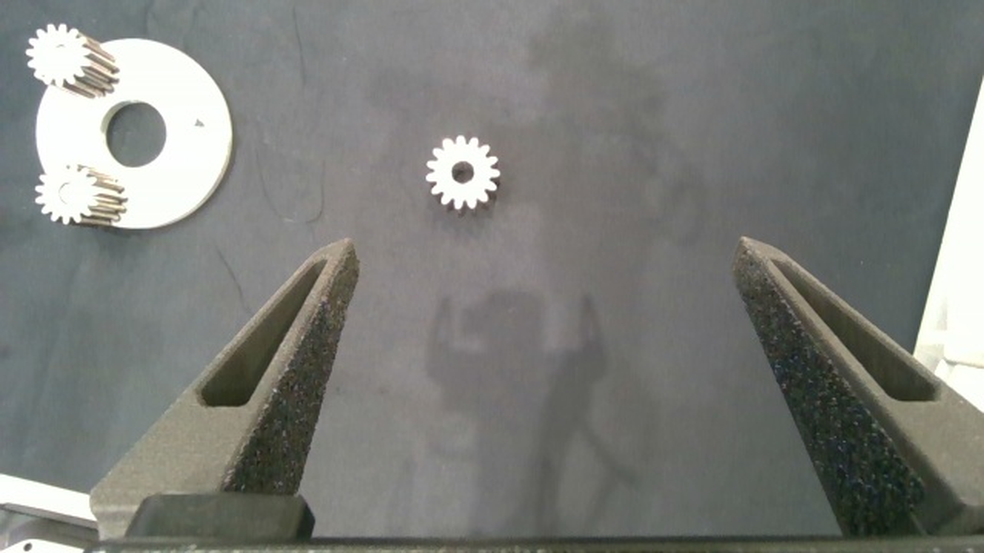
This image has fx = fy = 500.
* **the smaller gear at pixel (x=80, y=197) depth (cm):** 33.5
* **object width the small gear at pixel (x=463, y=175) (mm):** 49
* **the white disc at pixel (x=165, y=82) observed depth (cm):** 36.2
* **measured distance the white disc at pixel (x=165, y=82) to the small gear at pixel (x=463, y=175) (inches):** 9.1
